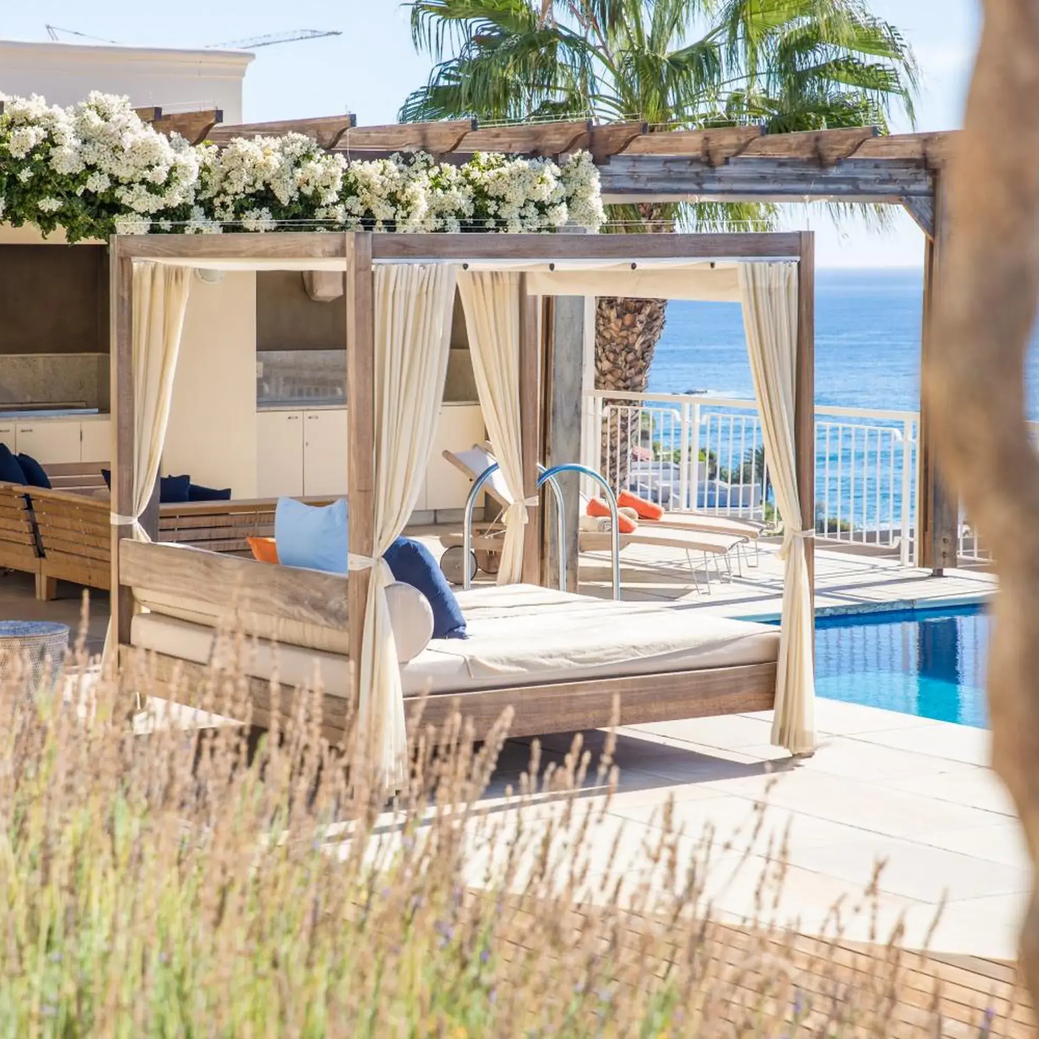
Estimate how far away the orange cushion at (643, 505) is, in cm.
1206.2
